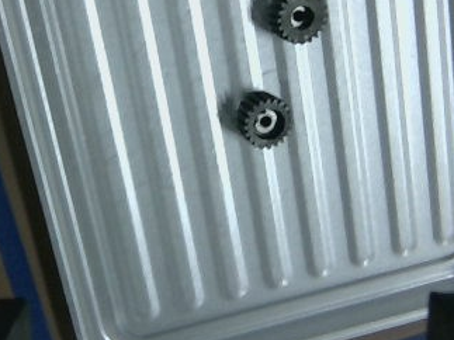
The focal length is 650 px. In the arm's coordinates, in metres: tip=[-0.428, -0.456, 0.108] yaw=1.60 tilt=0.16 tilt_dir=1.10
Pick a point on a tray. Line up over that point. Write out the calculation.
Tray: pixel (89, 87)
Where the gripper would land: (164, 161)
Error right in the picture: about -0.030 m
Error up in the picture: about 0.034 m
Picture right, in the arm's axes = (cos(yaw), sin(yaw)) = (cos(1.60), sin(1.60)) = (-0.029, 1.000)
Picture up, in the arm's axes = (-sin(yaw), cos(yaw)) = (-1.000, -0.029)
Move = error right * picture right + error up * picture up = -0.030 * (-0.029, 1.000) + 0.034 * (-1.000, -0.029) = (-0.033, -0.031) m
New position = tip + move = (-0.428, -0.456) + (-0.033, -0.031) = (-0.461, -0.487) m
Length of the move = sqrt((-0.033)^2 + (-0.031)^2) = 0.045 m
Already lined up (within 0.02 m)? 0.045 >= 0.02, so no
